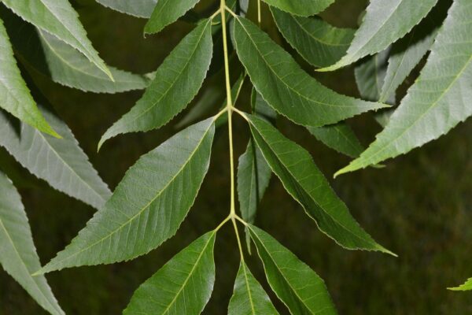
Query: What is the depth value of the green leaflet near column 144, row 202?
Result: I'd estimate 48.6 centimetres.
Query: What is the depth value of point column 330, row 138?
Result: I'd estimate 57.0 centimetres.
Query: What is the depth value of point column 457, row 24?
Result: I'd estimate 43.0 centimetres.
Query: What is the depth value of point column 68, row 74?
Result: I'd estimate 58.2 centimetres.
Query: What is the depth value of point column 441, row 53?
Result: I'd estimate 42.8 centimetres.
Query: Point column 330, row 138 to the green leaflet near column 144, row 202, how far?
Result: Looks like 13.4 centimetres.
